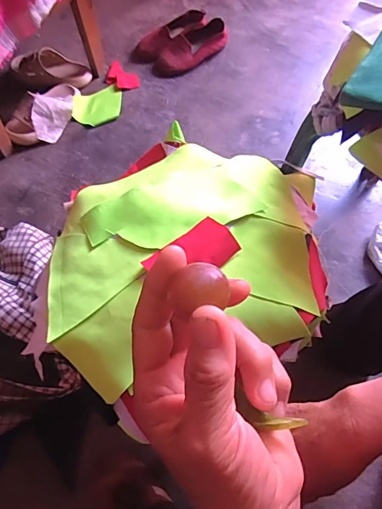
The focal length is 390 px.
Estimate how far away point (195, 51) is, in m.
0.996
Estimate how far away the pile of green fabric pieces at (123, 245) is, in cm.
47.7
